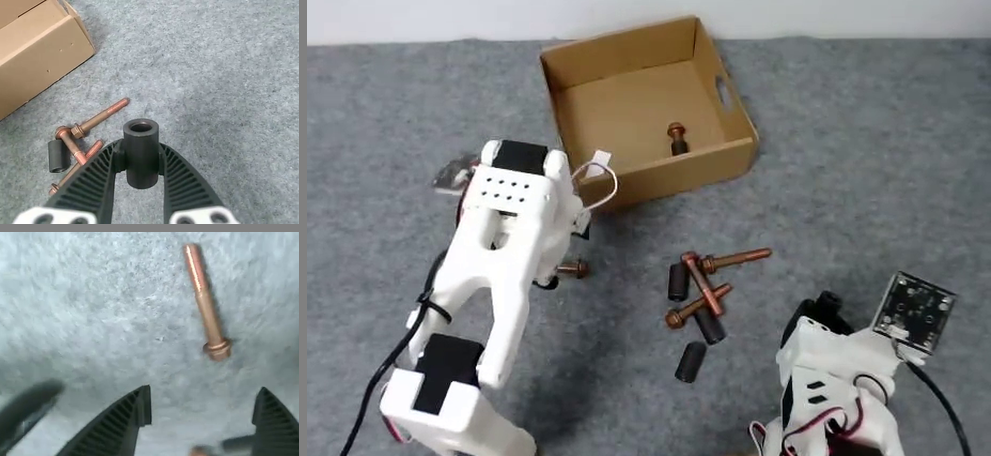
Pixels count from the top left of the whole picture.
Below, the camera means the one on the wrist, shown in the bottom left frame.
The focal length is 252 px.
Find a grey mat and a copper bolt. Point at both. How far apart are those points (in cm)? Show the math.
Grey mat: at (72, 282), depth ≈ 16.4 cm
Copper bolt: at (206, 300), depth ≈ 16.0 cm
Gap across the image ≈ 8.7 cm
Depth gap = 16.4 - 16.0 = 0.4 cm
Distance = √(gap across the image² + depth gap²) = √(8.7² + 0.4²) = 8.7 cm
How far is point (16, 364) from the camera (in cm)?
19.4
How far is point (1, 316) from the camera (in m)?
0.176
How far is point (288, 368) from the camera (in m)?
0.183
